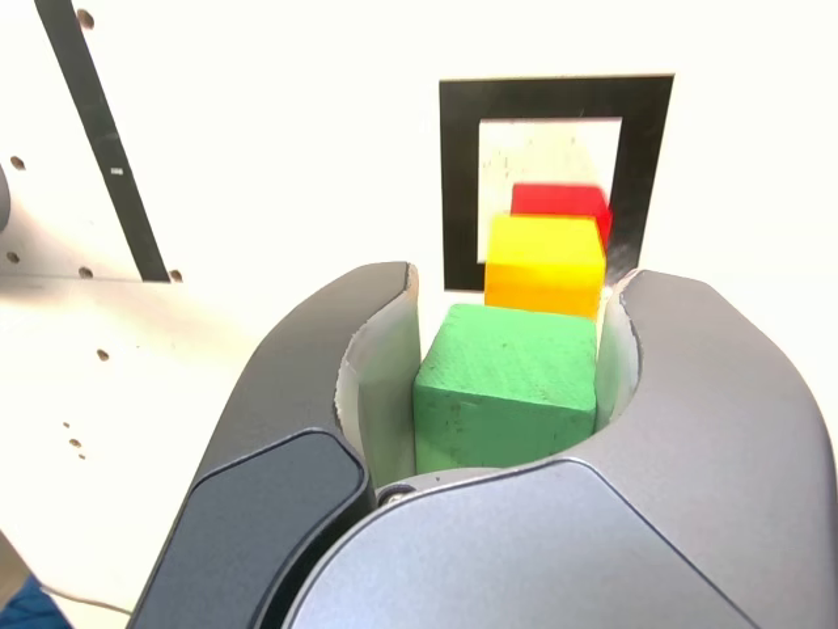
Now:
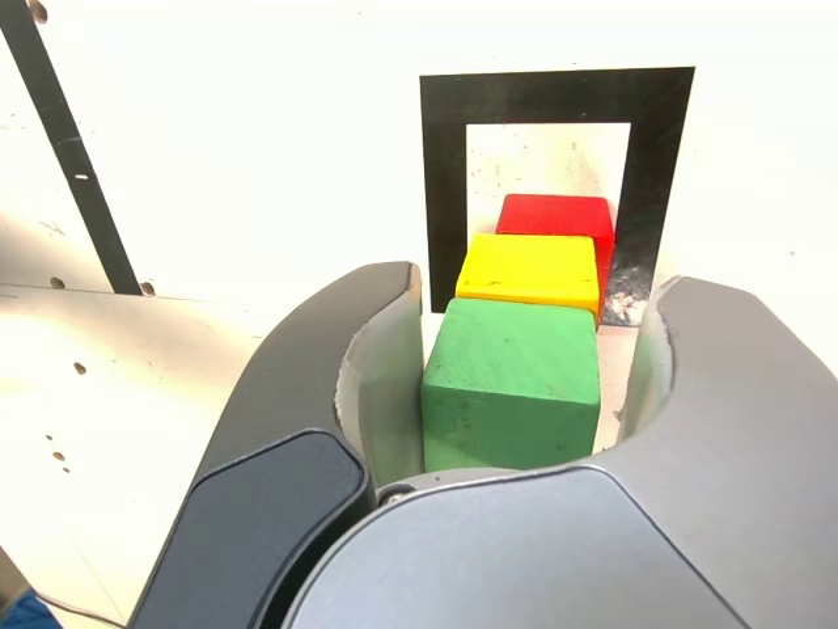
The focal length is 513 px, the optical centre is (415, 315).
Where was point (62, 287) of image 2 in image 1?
[89, 277]
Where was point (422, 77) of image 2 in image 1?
[441, 82]
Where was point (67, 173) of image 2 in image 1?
[103, 168]
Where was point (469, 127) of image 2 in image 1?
[482, 125]
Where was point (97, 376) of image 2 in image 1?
[119, 363]
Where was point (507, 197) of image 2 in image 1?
[514, 185]
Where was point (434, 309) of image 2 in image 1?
[446, 288]
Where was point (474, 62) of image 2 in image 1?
[487, 68]
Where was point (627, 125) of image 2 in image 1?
[618, 123]
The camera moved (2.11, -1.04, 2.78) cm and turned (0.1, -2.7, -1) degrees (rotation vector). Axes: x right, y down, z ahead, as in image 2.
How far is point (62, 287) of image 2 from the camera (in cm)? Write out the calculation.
In image 1: (89, 277)
Lens distortion: small
Corrected for the turn = (89, 277) rotated by (-0.1, 2.7, 1) degrees = (123, 274)
Disparity in x = 123 − 62 = 61 px
Pixels from centre = 123 − 415 = -292 px
Depth = (focal length × move right − pixels from centre × move ahead) ÷ disparity = (513 × 2.11 − (-292) × 2.78) ÷ 61 = (1082.43 − (-811.76)) ÷ 61 = 1894.19 ÷ 61 = 31.1 cm
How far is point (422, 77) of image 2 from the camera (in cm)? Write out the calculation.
In image 1: (441, 82)
Lens distortion: small
Corrected for the turn = (441, 82) rotated by (-0.1, 2.7, 1) degrees = (469, 83)
Disparity in x = 469 − 422 = 47 px
Pixels from centre = 469 − 415 = 54 px
Depth = (focal length × move right − pixels from centre × move ahead) ÷ disparity = (513 × 2.11 − 54 × 2.78) ÷ 47 = (1082.43 − 150.12) ÷ 47 = 932.31 ÷ 47 = 19.8 cm
